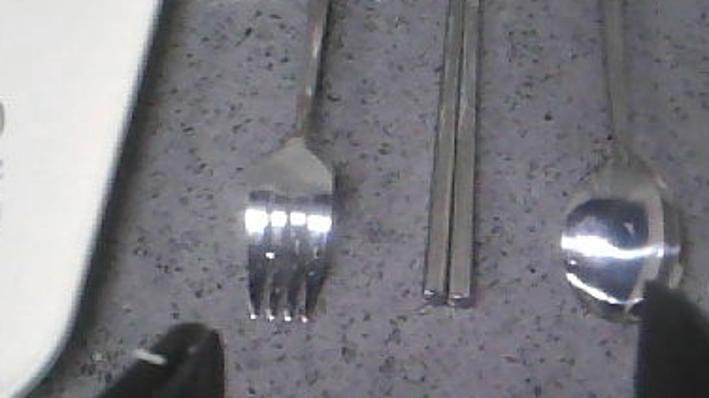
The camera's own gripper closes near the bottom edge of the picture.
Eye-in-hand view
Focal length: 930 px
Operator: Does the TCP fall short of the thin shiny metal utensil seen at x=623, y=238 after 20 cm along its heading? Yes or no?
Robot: No
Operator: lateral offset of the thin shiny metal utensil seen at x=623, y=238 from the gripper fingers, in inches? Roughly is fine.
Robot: Probably 2 in right.
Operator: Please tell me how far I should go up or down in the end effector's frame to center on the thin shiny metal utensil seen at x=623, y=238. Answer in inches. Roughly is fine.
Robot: It's 2 in down in the gripper's frame.
